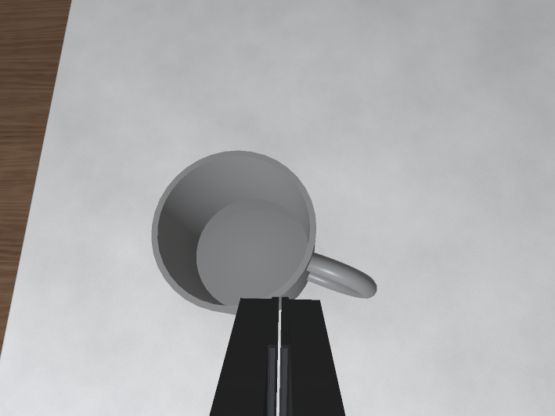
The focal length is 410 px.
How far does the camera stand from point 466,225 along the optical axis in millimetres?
263

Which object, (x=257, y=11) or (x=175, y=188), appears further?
(x=257, y=11)

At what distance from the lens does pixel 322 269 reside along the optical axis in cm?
19.5

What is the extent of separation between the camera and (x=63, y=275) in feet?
0.90

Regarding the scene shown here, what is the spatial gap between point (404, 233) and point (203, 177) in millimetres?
134

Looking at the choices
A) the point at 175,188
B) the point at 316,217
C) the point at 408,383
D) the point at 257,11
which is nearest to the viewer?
the point at 175,188

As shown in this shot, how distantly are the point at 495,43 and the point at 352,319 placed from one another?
22.7cm

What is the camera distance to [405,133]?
284 mm

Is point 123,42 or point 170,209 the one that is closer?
point 170,209

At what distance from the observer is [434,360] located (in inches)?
9.51

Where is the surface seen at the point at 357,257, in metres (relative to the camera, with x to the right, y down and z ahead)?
(0.051, 0.032, 0.262)

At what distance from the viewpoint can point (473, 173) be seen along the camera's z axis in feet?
0.89

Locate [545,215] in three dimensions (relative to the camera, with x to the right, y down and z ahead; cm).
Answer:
(17.3, 0.5, 26.1)

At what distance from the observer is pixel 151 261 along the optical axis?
0.27m

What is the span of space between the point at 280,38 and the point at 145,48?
4.18 inches

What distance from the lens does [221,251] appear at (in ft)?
0.87

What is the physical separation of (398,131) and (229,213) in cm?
13.0

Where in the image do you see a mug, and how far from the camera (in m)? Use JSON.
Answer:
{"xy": [243, 235], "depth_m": 0.267}
